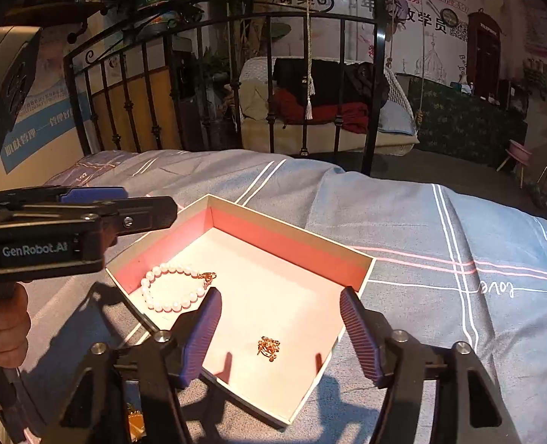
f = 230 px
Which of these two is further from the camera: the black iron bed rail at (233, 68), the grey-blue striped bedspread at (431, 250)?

The black iron bed rail, it's more distant.

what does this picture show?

a gripper over a bed, facing an open shallow box with a pale bead bracelet and a small gold-coloured chain in it.

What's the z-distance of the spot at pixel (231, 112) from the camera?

I'd estimate 1179 mm.

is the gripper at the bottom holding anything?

no, its jaws are open and empty

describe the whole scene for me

an open, shallow box with a pink inside rim sits on a grey-blue bedspread with white and pink stripes, holding a pale bead bracelet and a small bunched-up gold-coloured chain. dark gripper jaws reach in from the bottom, and another device marked genrobot.ai comes in from the left with part of a hand below it. behind the bed there's a black metal rail, a seat piled with dark and red fabric, and walls with writing on them.

